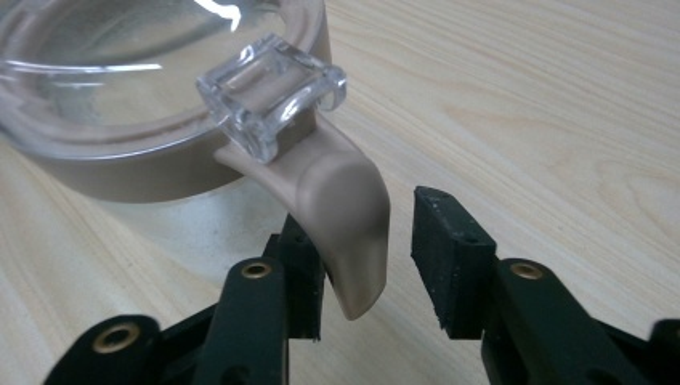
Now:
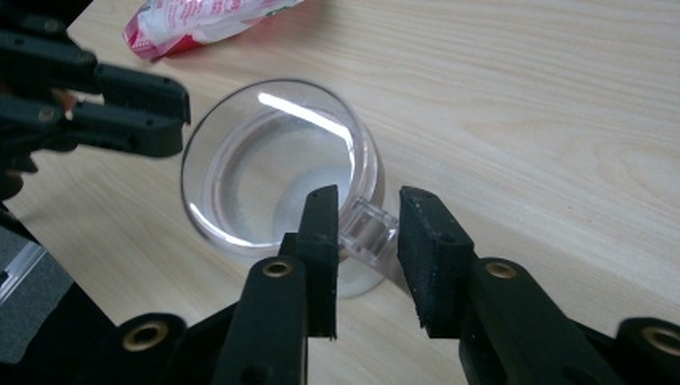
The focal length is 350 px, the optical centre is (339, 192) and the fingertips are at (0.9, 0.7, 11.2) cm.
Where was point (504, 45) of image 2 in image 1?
[505, 36]
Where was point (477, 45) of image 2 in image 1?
[475, 29]
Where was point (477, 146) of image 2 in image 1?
[455, 133]
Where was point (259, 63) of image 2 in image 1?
out of view
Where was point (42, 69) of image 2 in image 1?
out of view
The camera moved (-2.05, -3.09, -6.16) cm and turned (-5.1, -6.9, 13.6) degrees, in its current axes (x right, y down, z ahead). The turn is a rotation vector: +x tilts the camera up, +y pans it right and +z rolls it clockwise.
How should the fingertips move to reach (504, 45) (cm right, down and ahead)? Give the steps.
Match in image 1: (505, 36)
Lens distortion: small
With the camera's turn undone = (505, 36) rotated by (5.1, 6.9, -13.6) degrees = (519, -59)
Shift in y = -59 - 45 = -104 px
Pixels from centre = -59 - 192 = -251 px
Depth = (focal length * move down - pixels from centre * move ahead) / shift = (350 * (-3.09) - (-251) * (-6.16)) / (-104) = (-1081.5 - 1546.16) / (-104) = -2627.66 / (-104) = 25.3 cm
Right of the camera = (x - centre x) * depth / focal length = (504 - 339) * 25.3 / 350 = 11.9 cm
Down from the camera = (y - centre y) * depth / focal length = (45 - 192) * 25.3 / 350 = -10.6 cm
From the fingertips = (right, down, depth) - fingertips = (11.9, -10.6, 25.3) - (0.9, 0.7, 11.2) = (11.0, -11.3, 14.1) cm
Would closing now pinch that exact spot? no
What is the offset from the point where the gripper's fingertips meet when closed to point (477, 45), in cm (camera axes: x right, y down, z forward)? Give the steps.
Match in image 1: (475, 29)
Lens distortion: small
With the camera's turn undone = (475, 29) rotated by (5.1, 6.9, -13.6) degrees = (483, -56)
Shift in y = -56 - 45 = -101 px
Pixels from centre = -56 - 192 = -248 px
Depth = (focal length * move down - pixels from centre * move ahead) / shift = (350 * (-3.09) - (-248) * (-6.16)) / (-101) = (-1081.5 - 1527.68) / (-101) = -2609.18 / (-101) = 25.8 cm
Right of the camera = (x - centre x) * depth / focal length = (477 - 339) * 25.8 / 350 = 10.2 cm
Down from the camera = (y - centre y) * depth / focal length = (45 - 192) * 25.8 / 350 = -10.8 cm
From the fingertips = (right, down, depth) - fingertips = (10.2, -10.8, 25.8) - (0.9, 0.7, 11.2) = (9.3, -11.5, 14.6) cm
Would closing now pinch that exact spot? no
